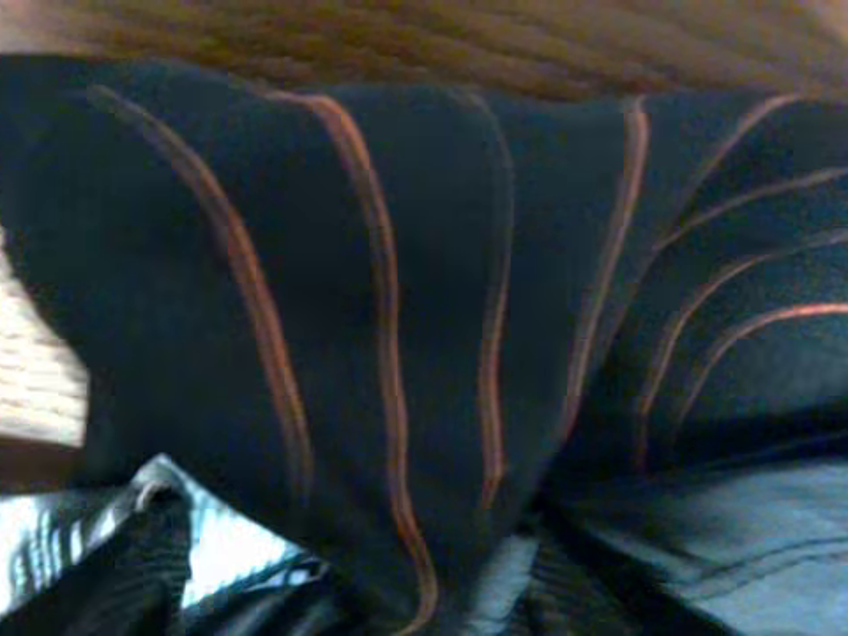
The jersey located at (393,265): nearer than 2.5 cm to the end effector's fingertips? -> nope
